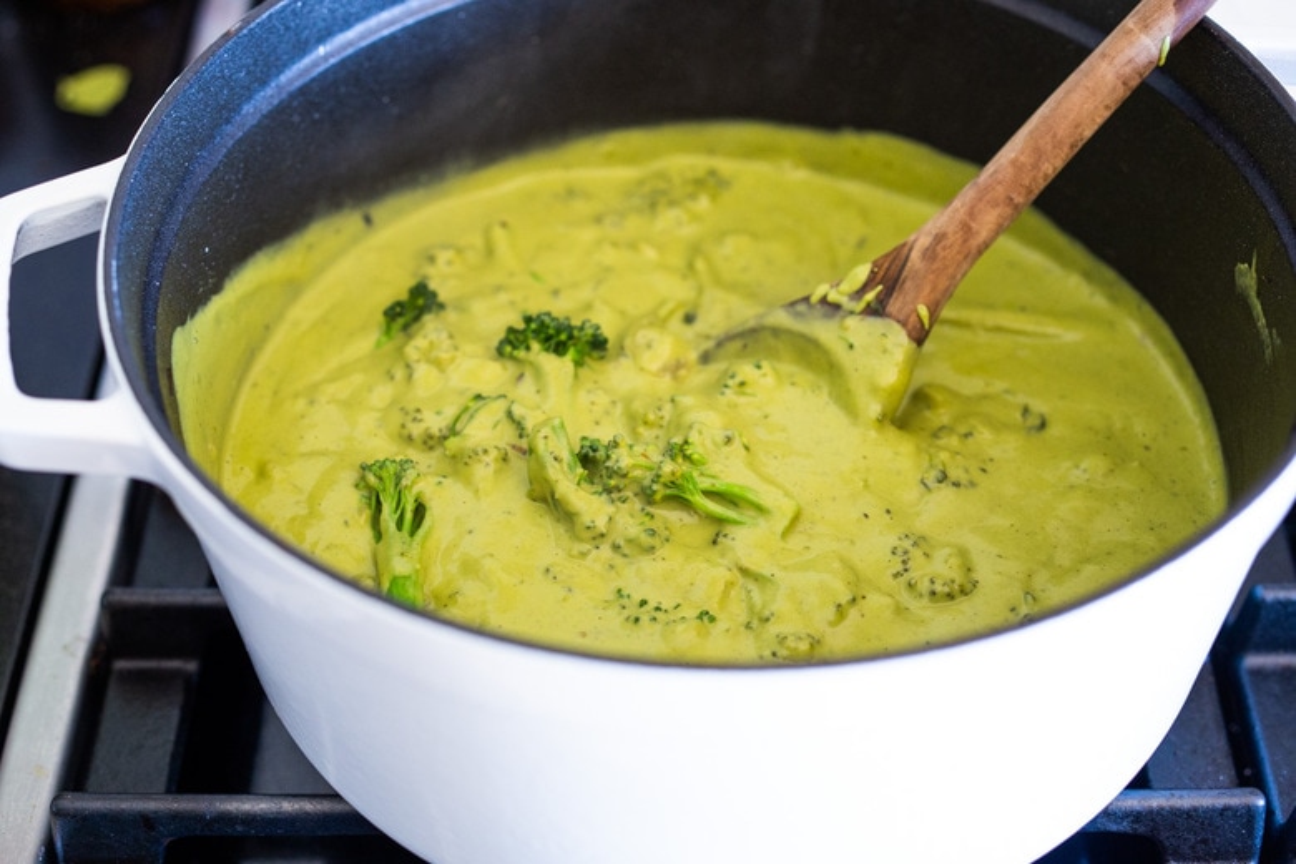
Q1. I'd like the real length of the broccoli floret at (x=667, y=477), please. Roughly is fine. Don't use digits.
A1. Forty-two millimetres.

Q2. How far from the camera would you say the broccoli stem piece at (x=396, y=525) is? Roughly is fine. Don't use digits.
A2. Four hundred fifty-one millimetres.

